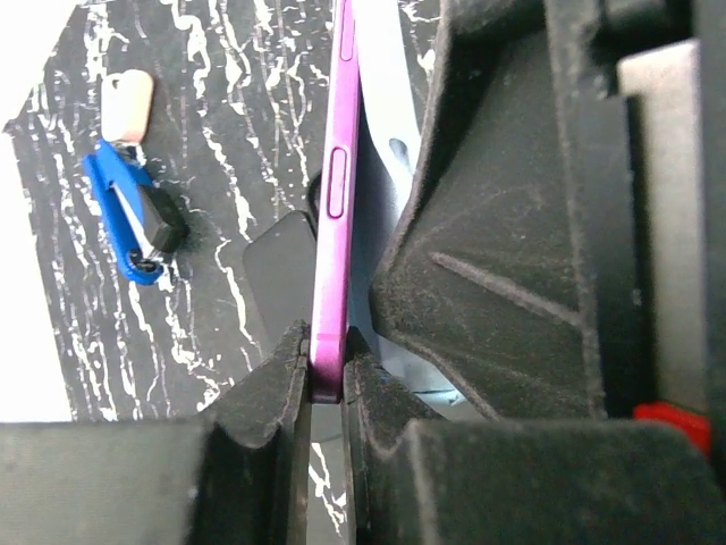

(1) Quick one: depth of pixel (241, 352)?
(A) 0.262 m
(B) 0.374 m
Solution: B
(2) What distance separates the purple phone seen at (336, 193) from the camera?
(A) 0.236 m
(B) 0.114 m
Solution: B
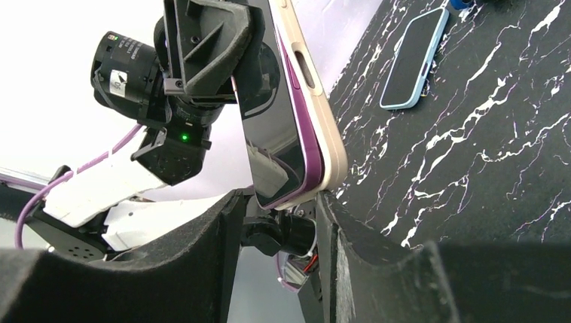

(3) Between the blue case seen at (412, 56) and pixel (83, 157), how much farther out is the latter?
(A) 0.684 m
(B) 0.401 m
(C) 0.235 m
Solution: C
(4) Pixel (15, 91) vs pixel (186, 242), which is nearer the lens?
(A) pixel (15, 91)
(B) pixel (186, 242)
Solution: B
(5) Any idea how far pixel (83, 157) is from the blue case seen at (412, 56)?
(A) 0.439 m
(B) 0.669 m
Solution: B
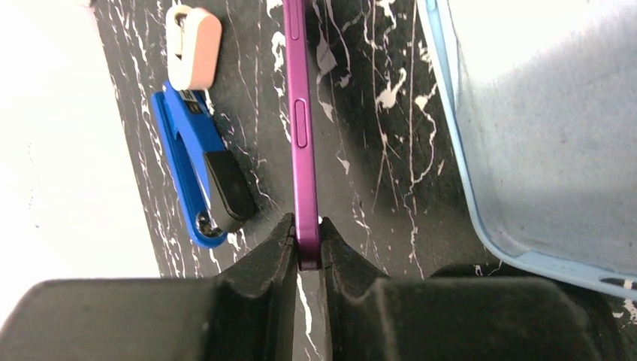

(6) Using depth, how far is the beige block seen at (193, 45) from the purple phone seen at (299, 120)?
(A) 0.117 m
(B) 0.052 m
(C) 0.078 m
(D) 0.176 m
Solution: D
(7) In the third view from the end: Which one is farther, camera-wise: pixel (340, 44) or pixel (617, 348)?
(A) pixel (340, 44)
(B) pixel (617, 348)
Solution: A
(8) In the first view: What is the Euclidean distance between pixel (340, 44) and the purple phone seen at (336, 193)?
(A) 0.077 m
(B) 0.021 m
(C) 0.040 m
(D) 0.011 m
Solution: C
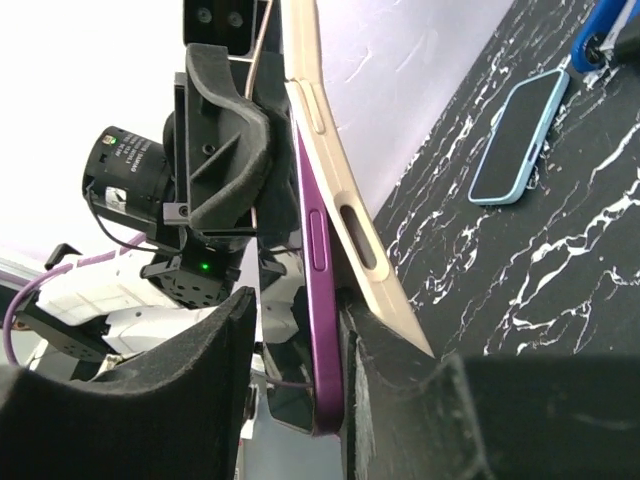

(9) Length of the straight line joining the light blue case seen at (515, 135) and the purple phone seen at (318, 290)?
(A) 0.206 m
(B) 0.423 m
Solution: B
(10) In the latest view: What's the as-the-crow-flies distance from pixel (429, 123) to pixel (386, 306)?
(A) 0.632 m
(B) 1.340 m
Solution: A
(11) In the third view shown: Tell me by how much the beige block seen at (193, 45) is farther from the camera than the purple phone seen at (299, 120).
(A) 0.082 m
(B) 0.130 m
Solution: B
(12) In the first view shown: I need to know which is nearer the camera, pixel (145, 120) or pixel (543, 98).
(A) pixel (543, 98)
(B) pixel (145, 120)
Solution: A
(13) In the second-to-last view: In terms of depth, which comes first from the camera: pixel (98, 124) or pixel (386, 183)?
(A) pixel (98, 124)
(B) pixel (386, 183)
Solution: B
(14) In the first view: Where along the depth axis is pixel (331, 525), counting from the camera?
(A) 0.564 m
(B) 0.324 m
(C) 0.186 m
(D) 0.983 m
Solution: B
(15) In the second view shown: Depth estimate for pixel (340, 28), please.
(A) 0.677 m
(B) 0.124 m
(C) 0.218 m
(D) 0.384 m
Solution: A
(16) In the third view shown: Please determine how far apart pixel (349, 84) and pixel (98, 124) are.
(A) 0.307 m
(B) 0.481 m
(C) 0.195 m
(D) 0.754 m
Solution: B
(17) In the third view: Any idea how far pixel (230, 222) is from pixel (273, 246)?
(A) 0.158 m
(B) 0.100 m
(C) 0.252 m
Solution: A
